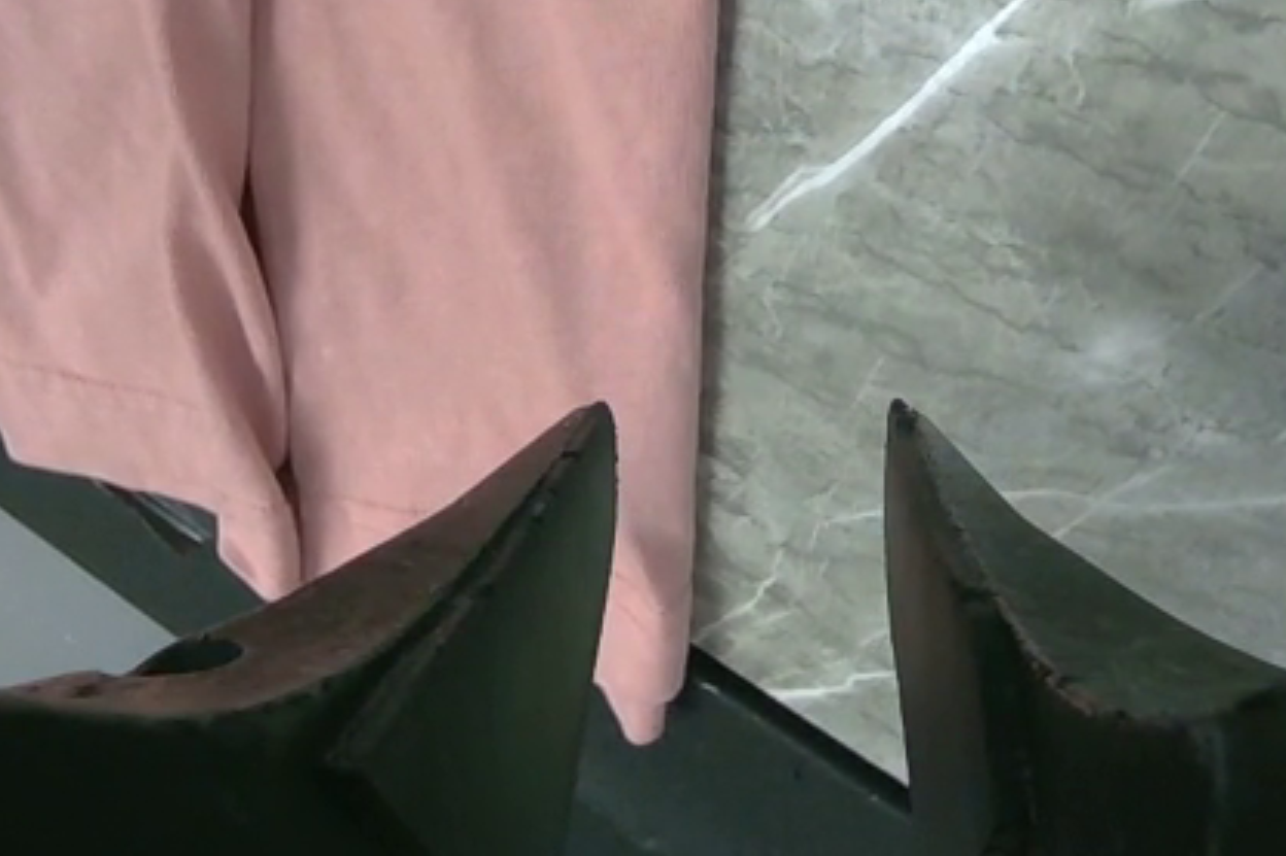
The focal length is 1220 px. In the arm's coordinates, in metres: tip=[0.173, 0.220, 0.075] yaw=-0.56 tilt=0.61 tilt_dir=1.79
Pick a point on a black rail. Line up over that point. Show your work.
Black rail: at (734, 851)
Where the gripper would land: (935, 244)
Gap right in the image ≈ -0.042 m
Gap up in the image ≈ -0.165 m
Image right, in the arm's axes = (cos(yaw), sin(yaw)) = (cos(-0.56), sin(-0.56)) = (0.847, -0.531)
Image up, in the arm's axes = (-sin(yaw), cos(yaw)) = (0.531, 0.847)
Move = gap right × image right + gap up × image up = -0.042 × (0.847, -0.531) + (-0.165) × (0.531, 0.847) = (-0.123, -0.117) m
Target = tip + move = (0.173, 0.220) + (-0.123, -0.117) = (0.050, 0.103) m
Length of the move = √((-0.123)² + (-0.117)²) = 0.170 m
Lined up before the move (within 0.02 m)? 0.170 ≥ 0.02, so no
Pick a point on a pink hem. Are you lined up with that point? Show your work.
Pink hem: at (109, 424)
Where the gripper would land: (935, 244)
Gap right in the image ≈ -0.215 m
Gap up in the image ≈ -0.086 m
Image right, in the arm's axes = (cos(yaw), sin(yaw)) = (cos(-0.56), sin(-0.56)) = (0.847, -0.531)
Image up, in the arm's axes = (-sin(yaw), cos(yaw)) = (0.531, 0.847)
Move = gap right × image right + gap up × image up = -0.215 × (0.847, -0.531) + (-0.086) × (0.531, 0.847) = (-0.228, 0.041) m
Target = tip + move = (0.173, 0.220) + (-0.228, 0.041) = (-0.055, 0.261) m
Length of the move = √((-0.228)² + 0.041²) = 0.232 m
Lined up (within 0.02 m)? 0.232 ≥ 0.02, so no
